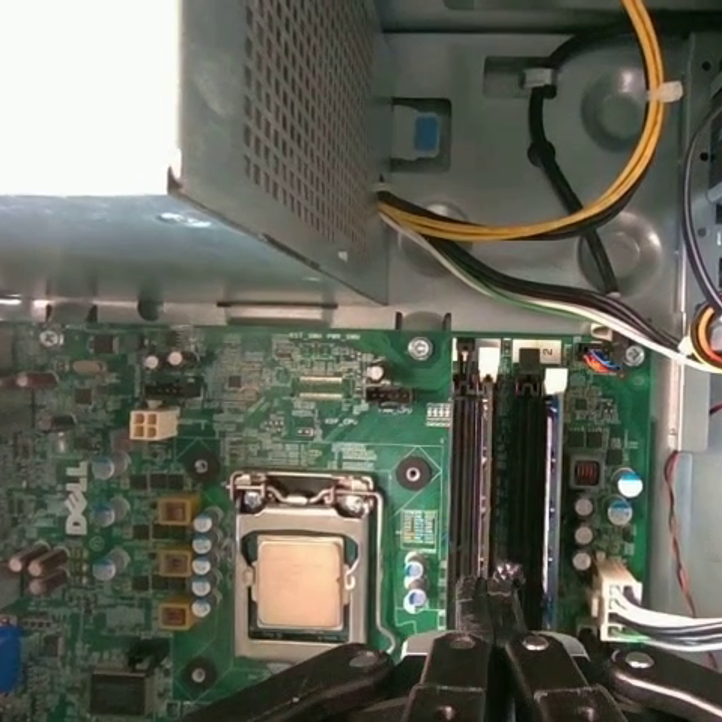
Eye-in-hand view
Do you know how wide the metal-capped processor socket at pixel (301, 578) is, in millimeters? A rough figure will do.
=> 31 millimetres.
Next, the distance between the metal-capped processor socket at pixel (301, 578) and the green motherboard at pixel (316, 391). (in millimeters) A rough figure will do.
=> 64 millimetres.
